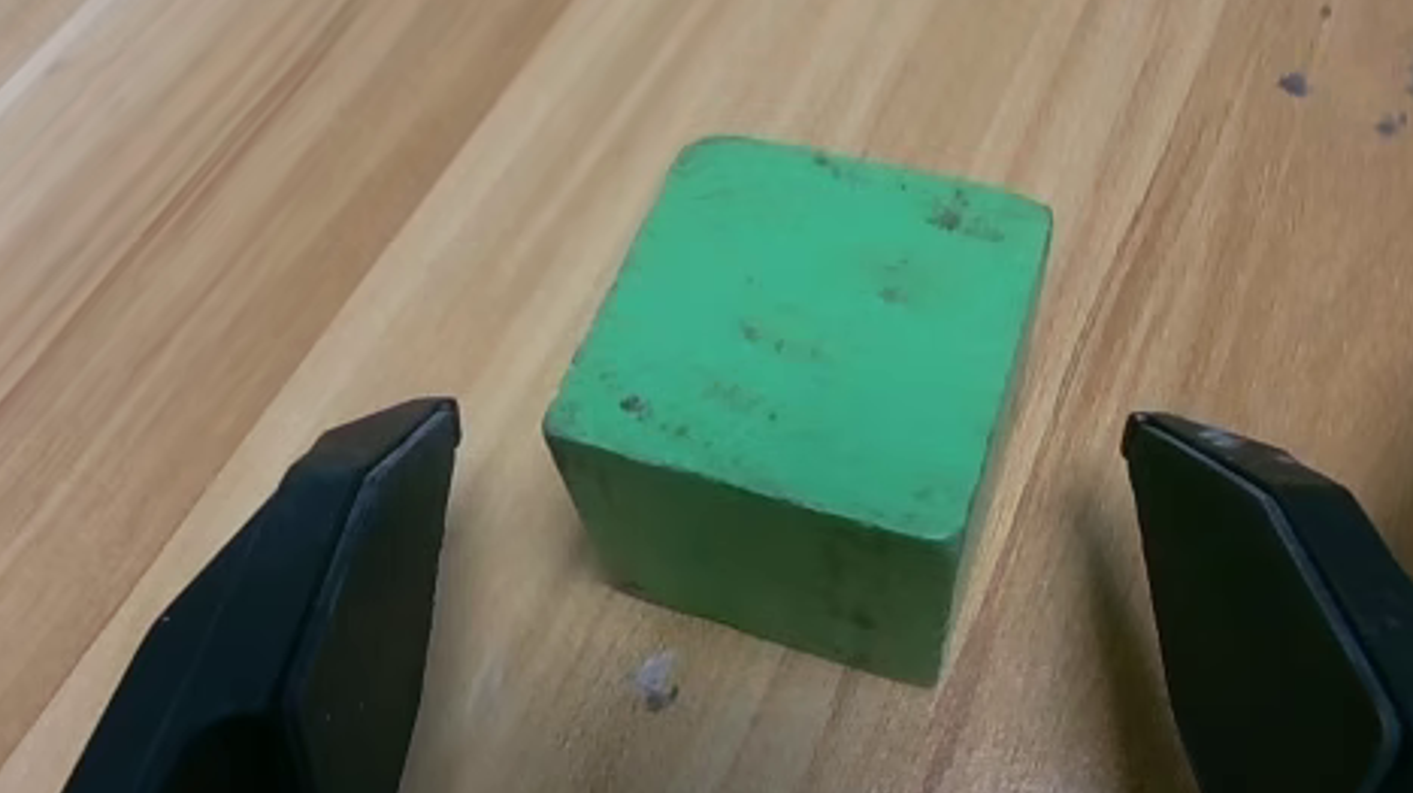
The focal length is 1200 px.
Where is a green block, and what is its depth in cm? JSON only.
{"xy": [785, 394], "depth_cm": 10.7}
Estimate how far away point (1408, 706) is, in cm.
7.7
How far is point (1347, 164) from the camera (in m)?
0.163
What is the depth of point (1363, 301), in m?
0.151
